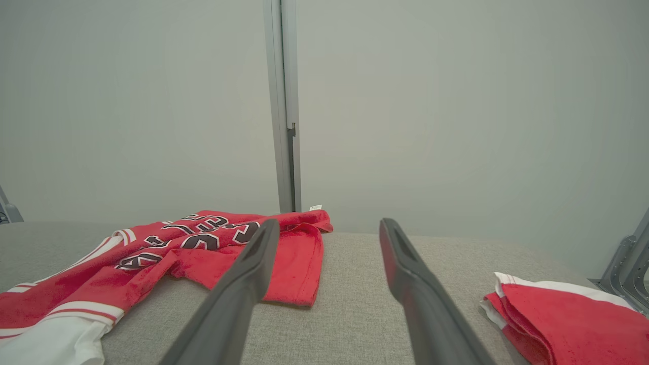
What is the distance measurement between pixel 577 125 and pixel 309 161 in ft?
2.145

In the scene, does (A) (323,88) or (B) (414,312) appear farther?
(A) (323,88)

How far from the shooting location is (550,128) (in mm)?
575

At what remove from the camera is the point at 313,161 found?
669 mm

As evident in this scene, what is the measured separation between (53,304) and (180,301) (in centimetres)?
12.3

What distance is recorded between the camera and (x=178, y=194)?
0.738m

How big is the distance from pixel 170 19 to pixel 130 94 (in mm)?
218

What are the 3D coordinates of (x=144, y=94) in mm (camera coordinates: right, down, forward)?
(-460, -278, 633)

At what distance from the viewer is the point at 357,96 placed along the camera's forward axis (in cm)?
59.4

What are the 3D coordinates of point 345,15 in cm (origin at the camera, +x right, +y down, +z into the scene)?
(4.8, -40.5, 53.4)

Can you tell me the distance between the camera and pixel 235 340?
63 mm

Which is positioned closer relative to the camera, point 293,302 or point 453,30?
point 293,302

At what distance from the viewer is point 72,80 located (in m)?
0.629

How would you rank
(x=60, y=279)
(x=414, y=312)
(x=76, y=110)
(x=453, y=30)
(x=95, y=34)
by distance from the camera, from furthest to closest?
(x=76, y=110)
(x=95, y=34)
(x=453, y=30)
(x=60, y=279)
(x=414, y=312)

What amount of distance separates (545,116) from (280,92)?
2.071 feet

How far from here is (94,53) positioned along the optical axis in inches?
23.63

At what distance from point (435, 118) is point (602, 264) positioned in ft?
2.246

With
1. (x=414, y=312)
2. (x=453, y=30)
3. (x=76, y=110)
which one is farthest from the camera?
(x=76, y=110)

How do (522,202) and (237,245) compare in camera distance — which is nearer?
(237,245)

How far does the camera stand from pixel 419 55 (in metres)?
0.549

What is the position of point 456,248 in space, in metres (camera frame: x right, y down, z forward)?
(0.197, 0.069, 0.369)

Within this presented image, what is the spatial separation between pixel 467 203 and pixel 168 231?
684mm

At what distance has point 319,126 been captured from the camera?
2.070 feet
